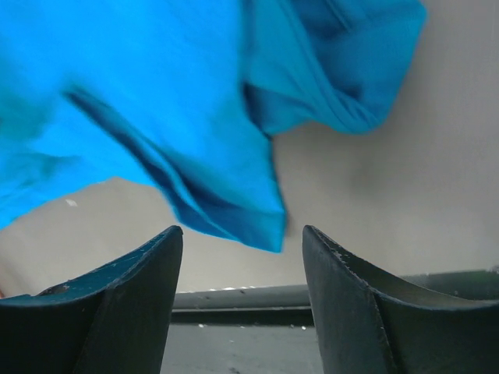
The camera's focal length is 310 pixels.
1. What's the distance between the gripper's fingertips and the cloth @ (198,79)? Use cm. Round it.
7 cm
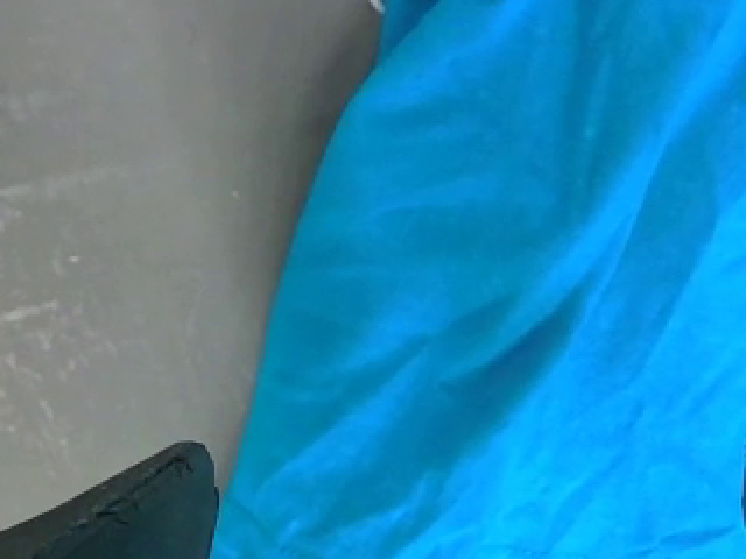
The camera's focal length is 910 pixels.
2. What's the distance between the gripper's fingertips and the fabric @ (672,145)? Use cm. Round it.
8 cm
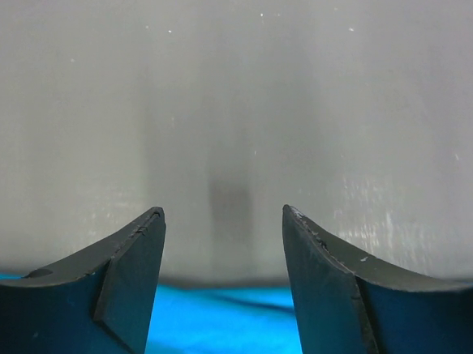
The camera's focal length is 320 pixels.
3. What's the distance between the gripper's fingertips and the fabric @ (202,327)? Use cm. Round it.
8 cm
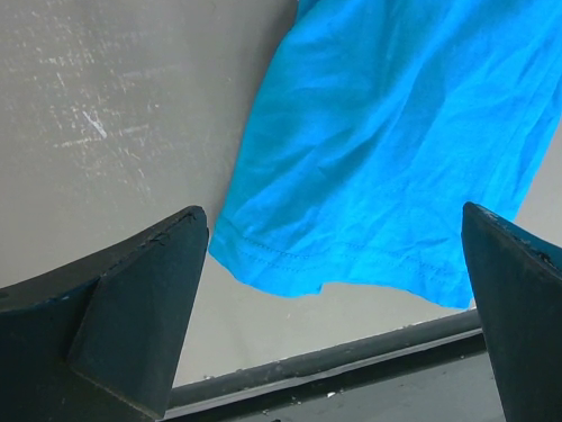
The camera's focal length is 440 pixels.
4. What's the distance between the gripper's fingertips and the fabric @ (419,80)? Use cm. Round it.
8 cm
